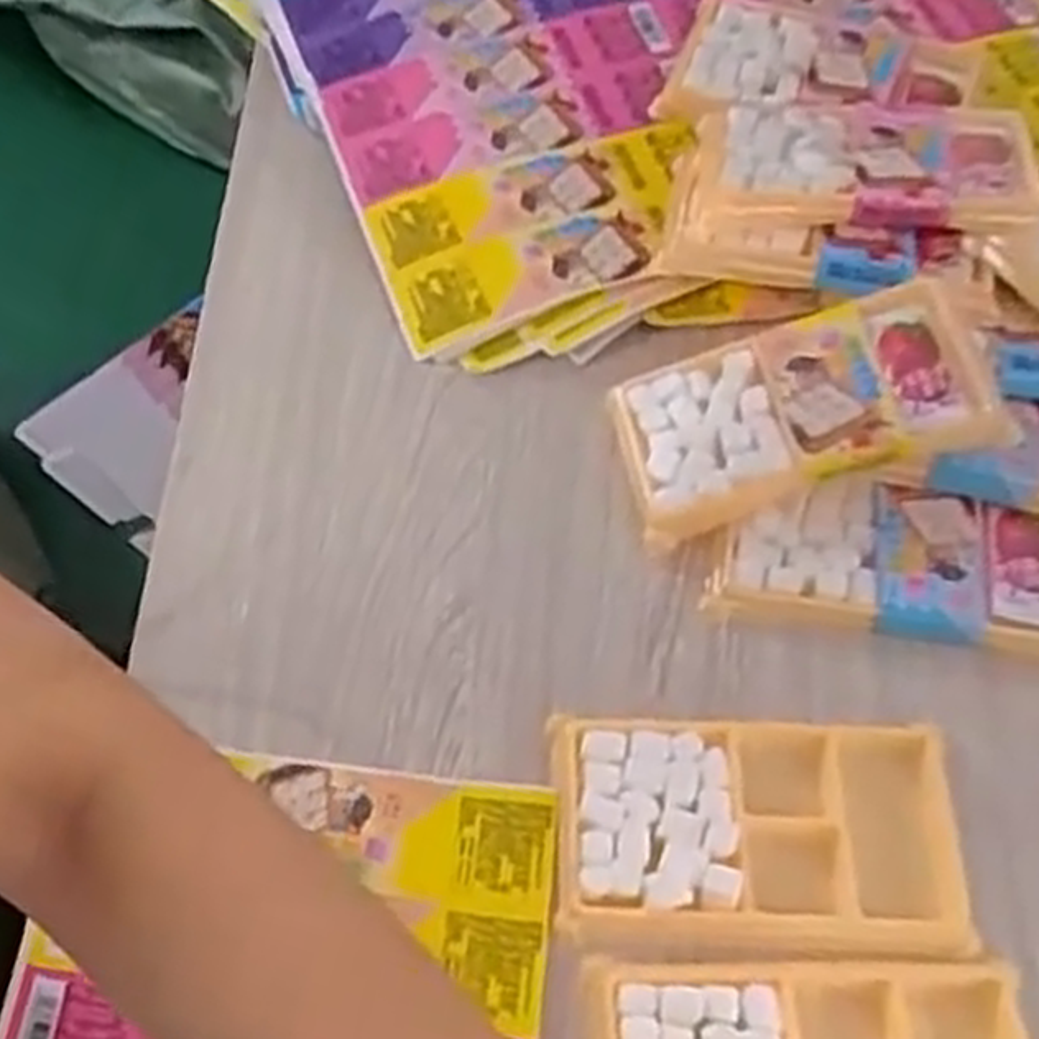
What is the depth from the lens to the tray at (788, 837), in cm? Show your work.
Edge pixels: (560, 837), (958, 837)
Physical size across the line of sight ≈ 13.3 cm
Apparent size = 958 - 560 = 398 px
Focal length ≈ 1280 px
Depth = focal length · physical size / apparent size = 1280 · 13.3 / 398 = 42.8 cm
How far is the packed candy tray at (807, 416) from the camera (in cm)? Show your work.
Edge pixels: (626, 467), (983, 352)
Physical size across the line of sight ≈ 14.3 cm
Apparent size = √((983 - 626)² + (467 - 352)²) = 375 px
Depth = focal length · physical size / apparent size = 1280 · 14.3 / 375 = 48.8 cm
